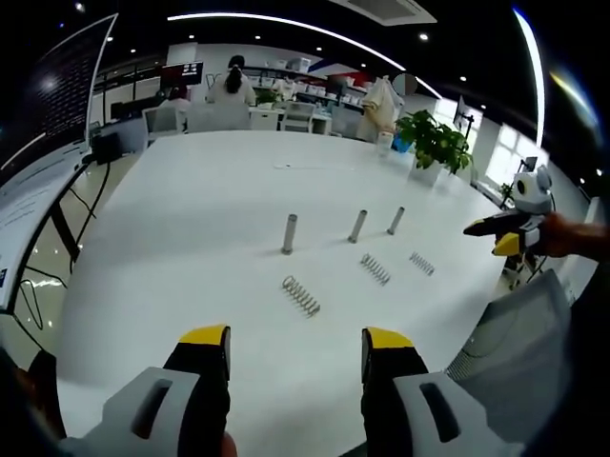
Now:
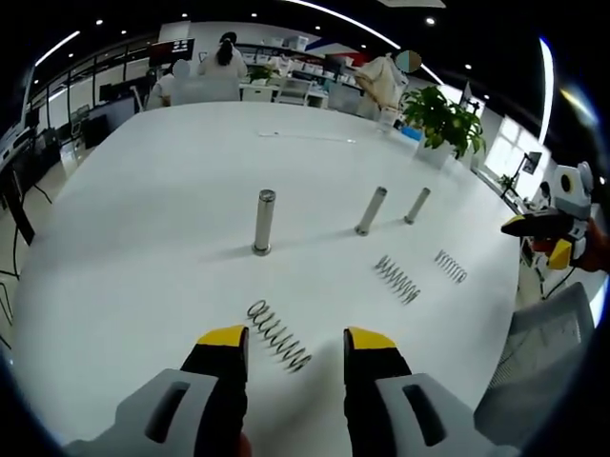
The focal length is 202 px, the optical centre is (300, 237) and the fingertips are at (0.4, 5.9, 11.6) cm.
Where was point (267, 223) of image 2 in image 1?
[292, 234]
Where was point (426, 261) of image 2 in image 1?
[402, 260]
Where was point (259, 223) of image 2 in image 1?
[287, 234]
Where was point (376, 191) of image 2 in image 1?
[360, 212]
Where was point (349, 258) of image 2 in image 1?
[343, 257]
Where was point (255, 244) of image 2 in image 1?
[284, 247]
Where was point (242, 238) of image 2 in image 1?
[270, 244]
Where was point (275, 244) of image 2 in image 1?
[295, 248]
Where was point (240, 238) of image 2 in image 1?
[268, 244]
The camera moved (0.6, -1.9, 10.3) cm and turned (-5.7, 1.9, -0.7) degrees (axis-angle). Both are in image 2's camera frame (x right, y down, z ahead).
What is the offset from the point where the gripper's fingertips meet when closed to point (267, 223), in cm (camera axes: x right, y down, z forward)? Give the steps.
Match in image 1: (292, 234)
Lens distortion: small
Corrected for the turn = (292, 234) rotated by (5.7, -1.9, 0.7) degrees = (285, 214)
Parallax in x = 285 - 267 = 18 px
Pixels from centre = 285 - 300 = -15 px
Depth = (focal length * move right - pixels from centre * move ahead) / parallax = (202 * 0.6 - (-15) * 10.3) / 18 = (121.2 - (-154.5)) / 18 = 275.7 / 18 = 15.3 cm
Right of the camera = (x - centre x) * depth / focal length = (267 - 300) * 15.3 / 202 = -2.5 cm
Down from the camera = (y - centre y) * depth / focal length = (223 - 237) * 15.3 / 202 = -1.1 cm
From the fingertips = (right, down, depth) - fingertips = (-2.5, -1.1, 15.3) - (0.4, 5.9, 11.6) = (-2.9, -7.0, 3.7) cm
Between the fingers? no
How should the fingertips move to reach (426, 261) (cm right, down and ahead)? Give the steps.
Match in image 1: (402, 260)
Lens distortion: too large to triangulate
Estimated depth ~ 21.4 cm
Right of the camera ~ 15.7 cm
Down from the camera ~ 2.9 cm
From the fingertips = (right, down, depth) - fingertips = (15.7, 2.9, 21.4) - (0.4, 5.9, 11.6) = (15.3, -3.0, 9.8) cm
Between the fingers? no
